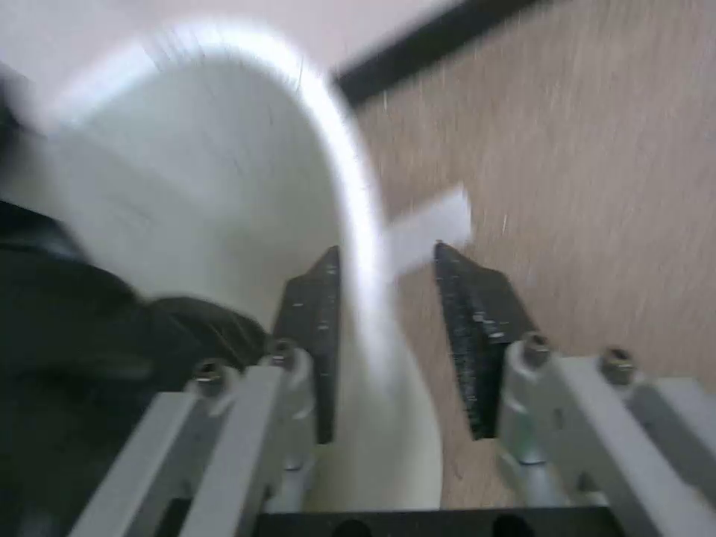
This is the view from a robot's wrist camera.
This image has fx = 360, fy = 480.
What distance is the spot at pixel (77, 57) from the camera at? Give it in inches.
15.5 in
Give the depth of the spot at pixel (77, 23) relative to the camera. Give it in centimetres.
37.3 cm
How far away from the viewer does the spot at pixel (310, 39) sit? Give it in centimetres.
42.9 cm
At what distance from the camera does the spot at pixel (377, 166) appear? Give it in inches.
18.8 in
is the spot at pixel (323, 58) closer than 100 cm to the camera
Yes
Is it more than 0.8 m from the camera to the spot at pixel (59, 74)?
No
